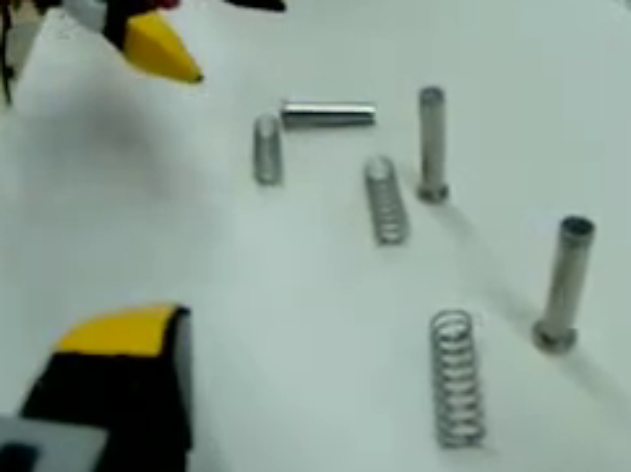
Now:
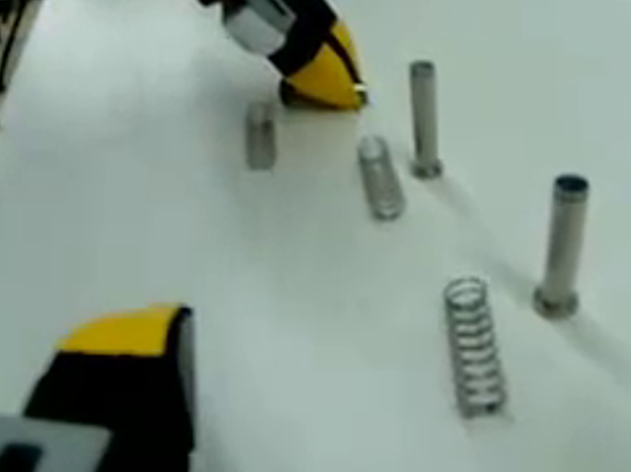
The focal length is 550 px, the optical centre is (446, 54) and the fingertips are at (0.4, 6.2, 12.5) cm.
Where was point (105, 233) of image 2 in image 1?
[108, 241]
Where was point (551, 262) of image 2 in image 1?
[552, 299]
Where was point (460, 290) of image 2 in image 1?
[445, 322]
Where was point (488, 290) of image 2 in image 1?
[475, 323]
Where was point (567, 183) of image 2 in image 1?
[572, 225]
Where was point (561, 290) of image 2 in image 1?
[561, 326]
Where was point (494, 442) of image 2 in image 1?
out of view
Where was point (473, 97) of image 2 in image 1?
[482, 116]
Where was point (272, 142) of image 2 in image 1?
[279, 156]
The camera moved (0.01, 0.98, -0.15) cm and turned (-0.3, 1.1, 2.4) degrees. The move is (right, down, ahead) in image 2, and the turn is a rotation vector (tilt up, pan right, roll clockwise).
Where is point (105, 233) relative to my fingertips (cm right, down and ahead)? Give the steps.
Match in image 1: (108, 241)
Lens distortion: too large to triangulate
Estimated depth ≈ 21.8 cm
Right of the camera ≈ -16.5 cm
Down from the camera ≈ 8.6 cm
From the fingertips = (right, down, depth) − fingertips = (-16.5, 8.6, 21.8) − (0.4, 6.2, 12.5) = (-16.9, 2.4, 9.3) cm
Between the fingers? no
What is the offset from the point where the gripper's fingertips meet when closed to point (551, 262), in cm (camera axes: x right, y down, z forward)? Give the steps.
Match in image 1: (552, 299)
Lens distortion: too large to triangulate
Estimated depth ≈ 17.6 cm
Right of the camera ≈ 3.6 cm
Down from the camera ≈ 7.1 cm
From the fingertips = (right, down, depth) − fingertips = (3.6, 7.1, 17.6) − (0.4, 6.2, 12.5) = (3.2, 0.9, 5.1) cm
Between the fingers? no
